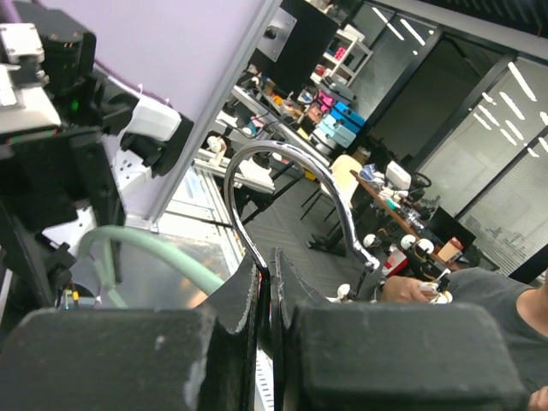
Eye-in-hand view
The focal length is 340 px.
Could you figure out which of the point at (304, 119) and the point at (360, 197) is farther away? point at (304, 119)
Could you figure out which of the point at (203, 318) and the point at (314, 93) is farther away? point at (314, 93)
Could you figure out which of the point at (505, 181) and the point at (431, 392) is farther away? point at (505, 181)
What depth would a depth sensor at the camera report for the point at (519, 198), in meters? 3.58
